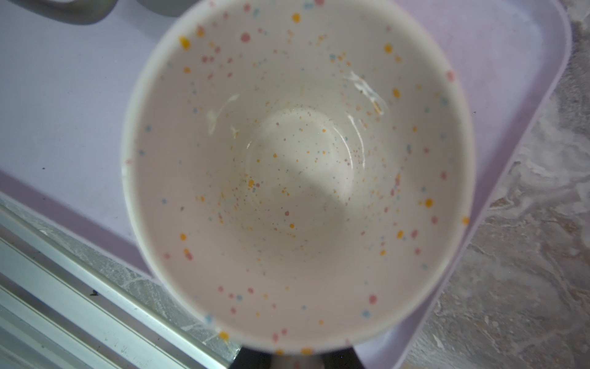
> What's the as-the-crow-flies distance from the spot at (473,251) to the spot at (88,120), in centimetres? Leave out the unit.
28.8
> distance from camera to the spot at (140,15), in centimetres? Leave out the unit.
14.1
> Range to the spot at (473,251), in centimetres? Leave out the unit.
15.2
